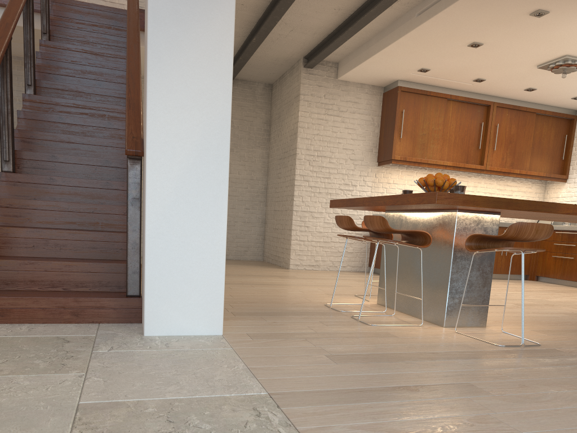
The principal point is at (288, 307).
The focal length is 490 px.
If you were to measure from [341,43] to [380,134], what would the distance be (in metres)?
1.78

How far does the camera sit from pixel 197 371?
2172 mm

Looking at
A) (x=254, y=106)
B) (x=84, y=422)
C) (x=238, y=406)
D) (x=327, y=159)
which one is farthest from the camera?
(x=254, y=106)

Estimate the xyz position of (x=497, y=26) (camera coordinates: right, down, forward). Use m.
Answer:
(2.16, -2.91, 5.08)

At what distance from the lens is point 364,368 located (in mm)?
2386

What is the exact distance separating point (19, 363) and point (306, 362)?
4.24 ft

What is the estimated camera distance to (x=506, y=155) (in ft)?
25.7

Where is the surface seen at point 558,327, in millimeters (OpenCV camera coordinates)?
(2110, 154, 3843)

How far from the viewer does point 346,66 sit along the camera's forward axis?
6905 mm

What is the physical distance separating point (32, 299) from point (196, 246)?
3.38ft

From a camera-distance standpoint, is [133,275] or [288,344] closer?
[288,344]

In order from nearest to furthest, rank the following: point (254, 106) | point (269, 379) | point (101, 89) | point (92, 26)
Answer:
point (269, 379) → point (101, 89) → point (92, 26) → point (254, 106)

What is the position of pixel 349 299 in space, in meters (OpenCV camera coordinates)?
(0.58, -0.09, 4.73)

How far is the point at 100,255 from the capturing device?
11.2ft

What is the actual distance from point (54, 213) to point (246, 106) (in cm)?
568

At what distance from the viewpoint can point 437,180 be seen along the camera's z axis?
376 cm

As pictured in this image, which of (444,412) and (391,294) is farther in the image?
(391,294)

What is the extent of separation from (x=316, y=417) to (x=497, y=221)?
98.9 inches

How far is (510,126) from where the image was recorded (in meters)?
7.75

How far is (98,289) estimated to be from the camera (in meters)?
3.21

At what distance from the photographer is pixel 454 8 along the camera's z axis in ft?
15.5

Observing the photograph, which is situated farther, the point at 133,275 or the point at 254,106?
the point at 254,106

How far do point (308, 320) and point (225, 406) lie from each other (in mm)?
1796
